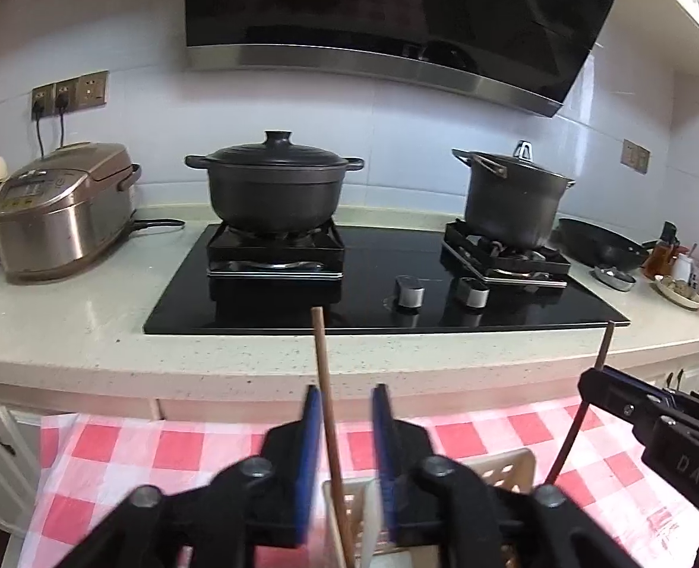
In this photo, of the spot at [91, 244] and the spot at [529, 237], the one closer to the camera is the spot at [91, 244].
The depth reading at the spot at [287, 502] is 0.074 meters.
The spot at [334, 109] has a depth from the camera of 0.807 meters.
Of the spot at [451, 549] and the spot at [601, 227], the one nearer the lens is the spot at [451, 549].
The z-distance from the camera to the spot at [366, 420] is 0.420 meters.
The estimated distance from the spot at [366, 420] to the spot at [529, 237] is 0.448 meters.
